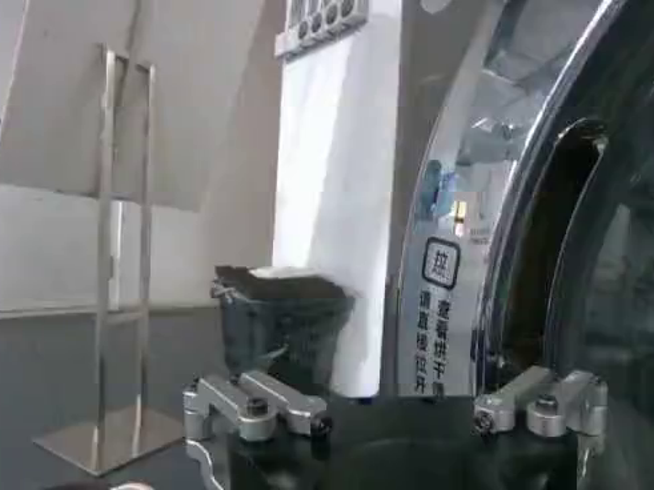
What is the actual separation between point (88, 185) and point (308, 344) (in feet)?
2.951

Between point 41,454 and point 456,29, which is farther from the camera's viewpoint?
point 41,454

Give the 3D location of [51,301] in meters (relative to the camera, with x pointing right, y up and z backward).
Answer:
(-1.612, -0.333, -2.680)

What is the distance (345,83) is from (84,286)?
2.115 meters

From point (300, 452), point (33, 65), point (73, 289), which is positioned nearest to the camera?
point (300, 452)

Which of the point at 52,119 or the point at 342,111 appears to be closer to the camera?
the point at 52,119

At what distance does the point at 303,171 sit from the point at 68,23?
91.5 centimetres

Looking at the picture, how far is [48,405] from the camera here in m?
1.464

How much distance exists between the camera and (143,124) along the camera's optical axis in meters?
1.272

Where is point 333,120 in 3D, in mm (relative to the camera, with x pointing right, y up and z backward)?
(29, 469, -1647)

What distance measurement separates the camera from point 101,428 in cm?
123.6

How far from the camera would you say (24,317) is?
260.4cm

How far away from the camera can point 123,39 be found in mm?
1156

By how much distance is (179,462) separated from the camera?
1127mm

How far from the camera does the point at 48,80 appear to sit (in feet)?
3.512

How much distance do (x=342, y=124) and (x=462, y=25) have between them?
1.408 metres

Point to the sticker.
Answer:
(441, 317)

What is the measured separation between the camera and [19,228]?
8.516ft
